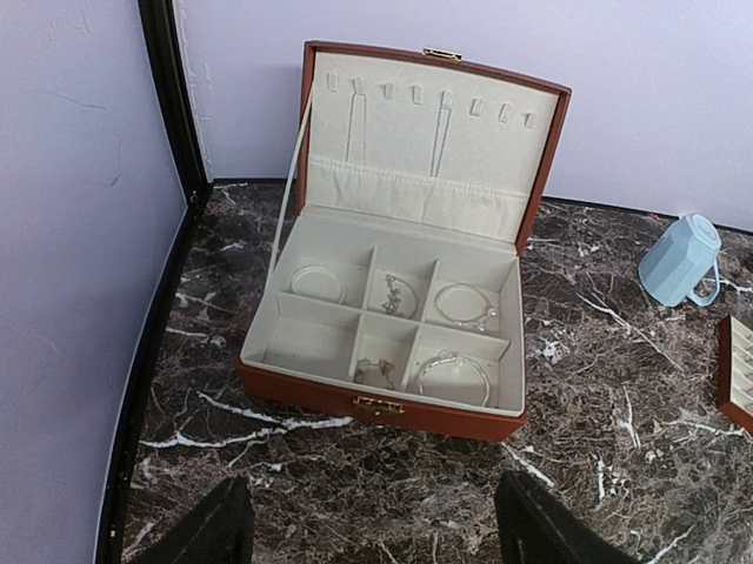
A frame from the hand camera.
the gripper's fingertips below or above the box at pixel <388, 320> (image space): below
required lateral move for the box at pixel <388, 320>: right
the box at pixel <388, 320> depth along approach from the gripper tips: 10 in
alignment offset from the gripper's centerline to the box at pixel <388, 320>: right: 1 in and down: 3 in
